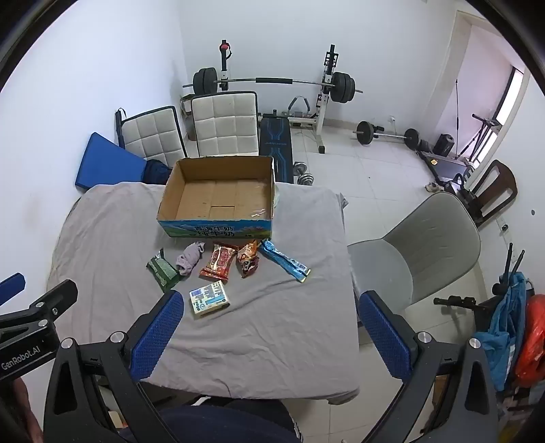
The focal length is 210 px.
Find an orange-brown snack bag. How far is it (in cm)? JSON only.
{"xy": [248, 260], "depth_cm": 47.2}
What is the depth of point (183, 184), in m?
0.59
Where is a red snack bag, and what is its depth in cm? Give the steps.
Pixel: (218, 261)
Endpoints: (212, 278), (225, 245)
Size in pixels = sqrt((225 - 212)**2 + (278 - 245)**2) = 35 px
Real size ~ 8.7 cm
Depth = focal length * real size / size in pixels = 210 * 8.7 / 35 = 52.2 cm
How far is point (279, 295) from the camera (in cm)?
46.2
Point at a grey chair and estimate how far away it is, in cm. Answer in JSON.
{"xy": [425, 245], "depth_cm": 61.9}
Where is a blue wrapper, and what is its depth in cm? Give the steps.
Pixel: (284, 260)
Endpoints: (260, 244), (306, 277)
Size in pixels = sqrt((306 - 260)**2 + (277 - 244)**2) = 57 px
Real size ~ 13.7 cm
Depth = focal length * real size / size in pixels = 210 * 13.7 / 57 = 50.5 cm
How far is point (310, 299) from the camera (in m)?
0.46
